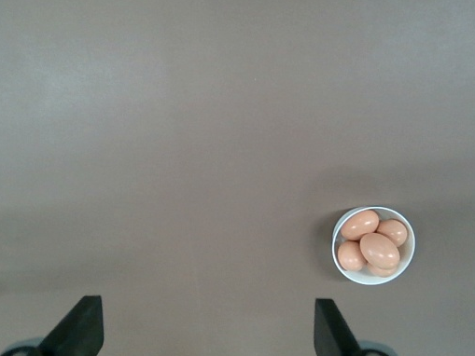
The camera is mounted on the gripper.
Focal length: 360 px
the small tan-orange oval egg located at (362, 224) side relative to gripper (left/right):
right
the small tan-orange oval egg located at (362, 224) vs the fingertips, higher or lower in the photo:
higher
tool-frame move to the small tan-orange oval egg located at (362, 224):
right: 8 in; down: 2 in; forward: 14 in
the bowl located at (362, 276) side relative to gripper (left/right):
right
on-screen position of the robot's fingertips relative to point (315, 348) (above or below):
above
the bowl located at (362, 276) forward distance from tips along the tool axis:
14 in
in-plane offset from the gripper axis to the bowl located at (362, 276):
right: 8 in; down: 5 in
